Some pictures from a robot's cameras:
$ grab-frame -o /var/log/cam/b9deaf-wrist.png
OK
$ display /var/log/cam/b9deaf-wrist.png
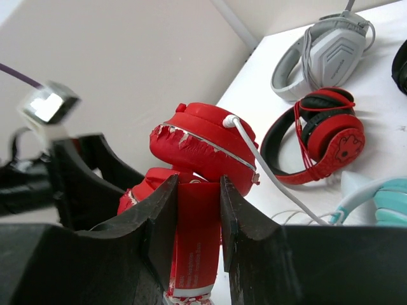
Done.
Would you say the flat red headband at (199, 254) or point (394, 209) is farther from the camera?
point (394, 209)
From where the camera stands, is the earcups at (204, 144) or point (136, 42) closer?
the earcups at (204, 144)
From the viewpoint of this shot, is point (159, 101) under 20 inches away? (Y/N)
N
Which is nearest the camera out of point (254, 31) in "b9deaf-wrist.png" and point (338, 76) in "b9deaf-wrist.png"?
point (338, 76) in "b9deaf-wrist.png"
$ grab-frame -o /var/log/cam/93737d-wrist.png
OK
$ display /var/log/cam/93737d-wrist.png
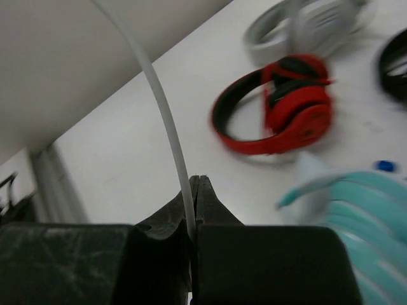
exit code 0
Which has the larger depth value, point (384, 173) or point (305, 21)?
point (305, 21)
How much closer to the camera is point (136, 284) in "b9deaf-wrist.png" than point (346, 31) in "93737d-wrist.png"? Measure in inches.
13.0 inches
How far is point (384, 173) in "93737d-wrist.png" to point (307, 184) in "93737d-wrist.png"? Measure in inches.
2.7 inches
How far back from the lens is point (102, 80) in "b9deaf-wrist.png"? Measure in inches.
27.5 inches
